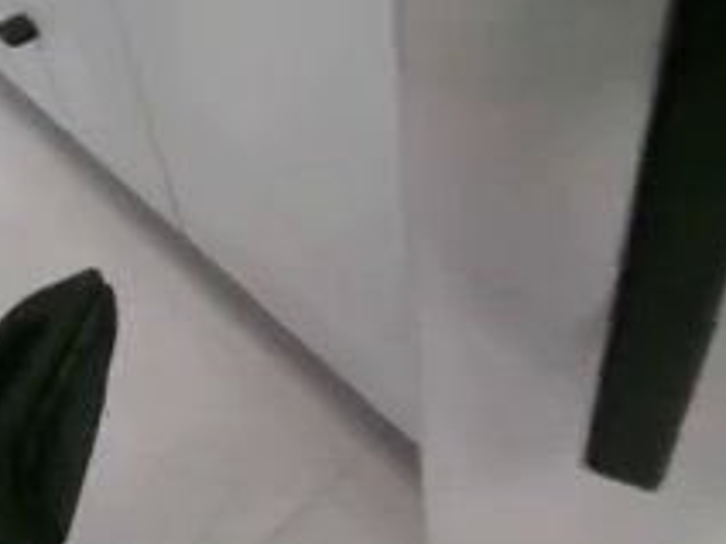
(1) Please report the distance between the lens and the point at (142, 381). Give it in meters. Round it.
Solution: It's roughly 0.86 m from the lens.
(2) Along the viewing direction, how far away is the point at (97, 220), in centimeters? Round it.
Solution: The depth is 95 cm.
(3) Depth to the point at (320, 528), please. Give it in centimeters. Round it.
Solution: Somewhere near 76 cm.
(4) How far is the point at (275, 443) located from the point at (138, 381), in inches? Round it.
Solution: Looks like 5 in.
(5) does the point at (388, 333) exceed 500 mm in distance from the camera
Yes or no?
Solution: yes
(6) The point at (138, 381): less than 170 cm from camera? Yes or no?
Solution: yes
